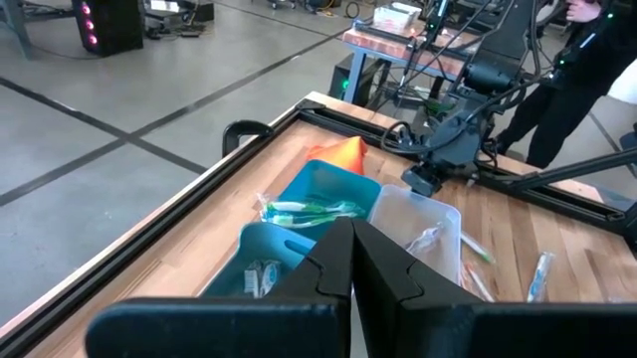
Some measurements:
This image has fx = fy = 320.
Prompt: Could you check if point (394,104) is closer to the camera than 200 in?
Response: yep

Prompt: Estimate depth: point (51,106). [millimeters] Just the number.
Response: 2130

